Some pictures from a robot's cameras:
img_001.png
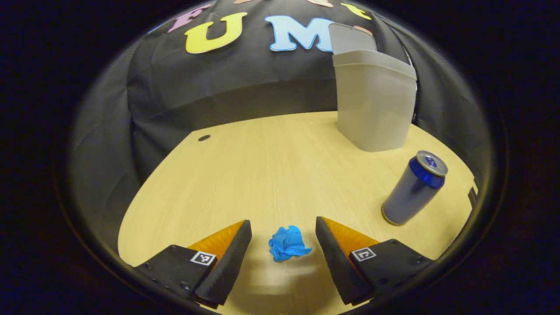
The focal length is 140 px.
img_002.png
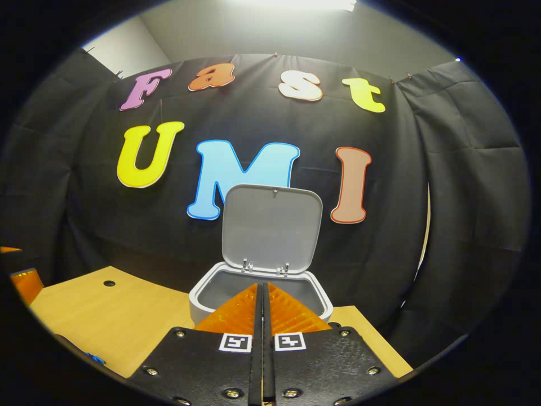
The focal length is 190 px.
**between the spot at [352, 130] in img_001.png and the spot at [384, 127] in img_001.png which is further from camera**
spot at [352, 130] in img_001.png

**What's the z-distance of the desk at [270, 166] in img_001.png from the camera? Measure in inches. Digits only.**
12.6

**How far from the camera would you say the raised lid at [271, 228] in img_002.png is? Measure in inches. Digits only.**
13.1

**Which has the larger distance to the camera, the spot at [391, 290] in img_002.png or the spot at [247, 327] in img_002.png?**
spot at [391, 290] in img_002.png

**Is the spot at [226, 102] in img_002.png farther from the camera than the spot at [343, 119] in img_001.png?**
Yes.

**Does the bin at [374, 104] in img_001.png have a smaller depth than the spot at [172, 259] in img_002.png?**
Yes.

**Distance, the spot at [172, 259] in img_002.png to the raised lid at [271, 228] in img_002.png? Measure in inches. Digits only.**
18.2

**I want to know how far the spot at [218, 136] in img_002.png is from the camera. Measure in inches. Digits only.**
21.9

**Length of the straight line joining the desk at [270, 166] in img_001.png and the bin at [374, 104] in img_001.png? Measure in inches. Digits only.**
11.8

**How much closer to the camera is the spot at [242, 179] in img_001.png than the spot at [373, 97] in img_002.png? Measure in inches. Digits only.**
11.6

